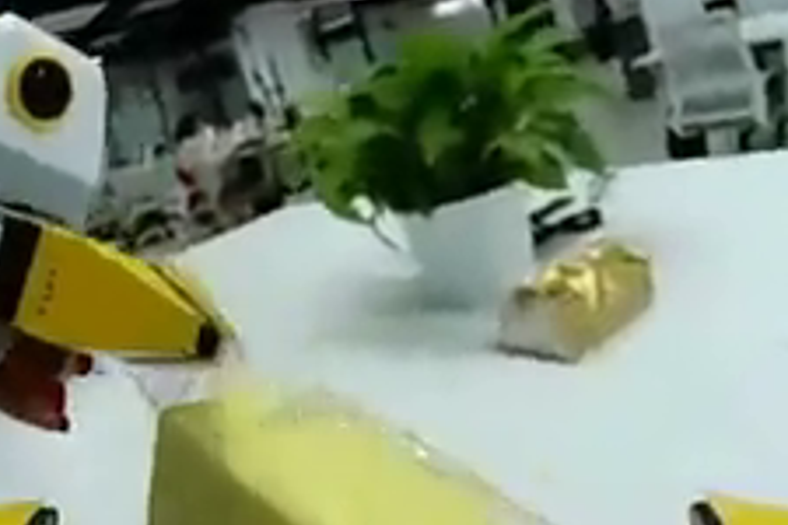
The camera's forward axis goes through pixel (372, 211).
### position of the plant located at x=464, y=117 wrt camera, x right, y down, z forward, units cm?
(9.7, -7.9, 78.6)

